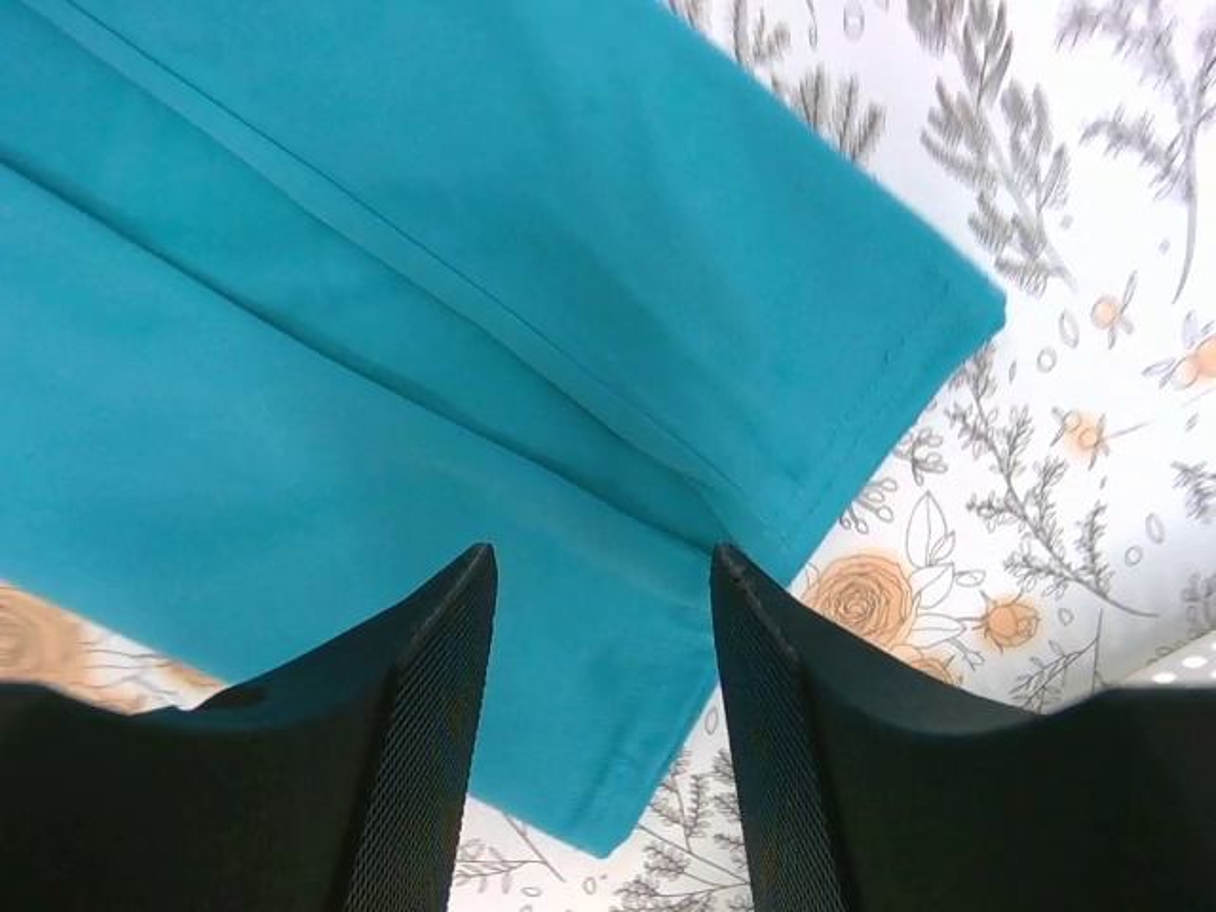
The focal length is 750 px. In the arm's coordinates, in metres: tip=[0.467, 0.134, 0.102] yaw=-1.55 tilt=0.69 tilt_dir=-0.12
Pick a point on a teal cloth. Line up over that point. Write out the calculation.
Teal cloth: pixel (382, 285)
Spot straight below the gripper: (575, 481)
Error right in the image ≈ -0.052 m
Error up in the image ≈ 0.056 m
Image right, in the arm's axes = (cos(yaw), sin(yaw)) = (cos(-1.55), sin(-1.55)) = (0.021, -1.000)
Image up, in the arm's axes = (-sin(yaw), cos(yaw)) = (1.000, 0.021)
Move = error right * image right + error up * image up = -0.052 * (0.021, -1.000) + 0.056 * (1.000, 0.021) = (0.055, 0.053) m
New position = tip + move = (0.467, 0.134) + (0.055, 0.053) = (0.522, 0.187) m
Length of the move = sqrt(0.055^2 + 0.053^2) = 0.076 m
Lined up before the move (within 0.02 m)? 0.076 >= 0.02, so no
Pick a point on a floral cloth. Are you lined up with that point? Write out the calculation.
Floral cloth: pixel (1023, 551)
Spot straight below the gripper: (575, 481)
Error right in the image ≈ 0.150 m
Error up in the image ≈ -0.028 m
Image right, in the arm's axes = (cos(yaw), sin(yaw)) = (cos(-1.55), sin(-1.55)) = (0.021, -1.000)
Image up, in the arm's axes = (-sin(yaw), cos(yaw)) = (1.000, 0.021)
Move = error right * image right + error up * image up = 0.150 * (0.021, -1.000) + (-0.028) * (1.000, 0.021) = (-0.025, -0.151) m
New position = tip + move = (0.467, 0.134) + (-0.025, -0.151) = (0.442, -0.017) m
Length of the move = sqrt((-0.025)^2 + (-0.151)^2) = 0.153 m
Lined up (within 0.02 m)? 0.153 >= 0.02, so no
